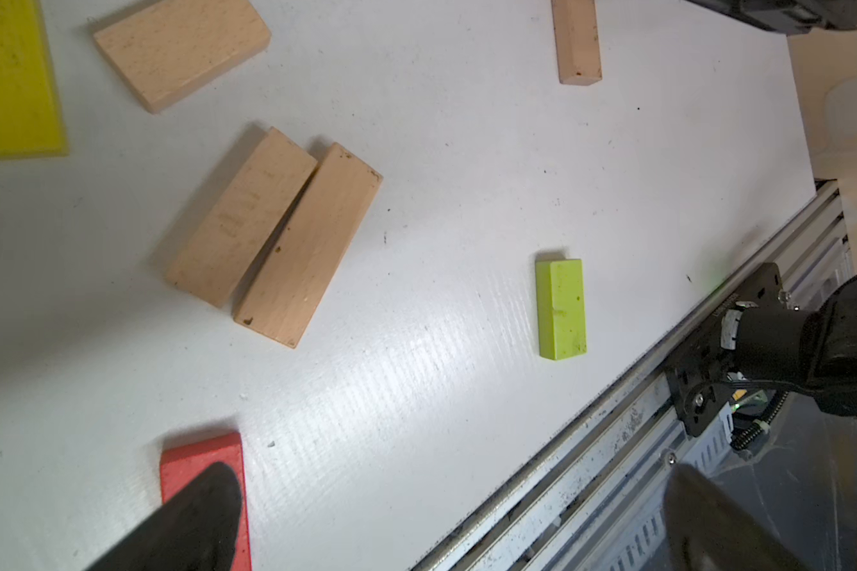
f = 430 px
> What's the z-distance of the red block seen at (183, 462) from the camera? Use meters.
0.169
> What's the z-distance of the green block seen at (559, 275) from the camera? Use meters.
0.275
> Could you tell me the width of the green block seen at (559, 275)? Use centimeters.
3.2
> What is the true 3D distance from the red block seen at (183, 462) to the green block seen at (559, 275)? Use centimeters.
21.3
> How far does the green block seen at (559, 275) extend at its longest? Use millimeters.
59
